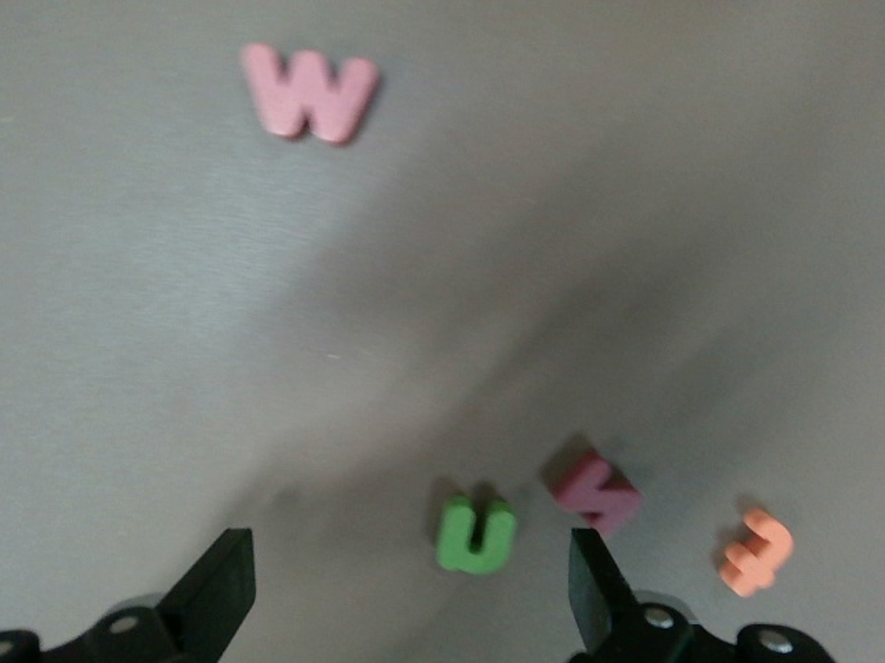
<question>I need the approach-axis distance from the fingertips to the dark red letter seen at [596, 493].</question>
<answer>20mm</answer>
<question>Along the direction of approach, how far does the orange letter seen at [755, 550] lie ahead of the tips?</question>
<answer>30mm</answer>
<question>Do you need to move left to be aligned with the orange letter seen at [755, 550]?</question>
<answer>no</answer>
<question>The dark red letter seen at [596, 493]: left or right of the hand?</question>
<answer>right</answer>
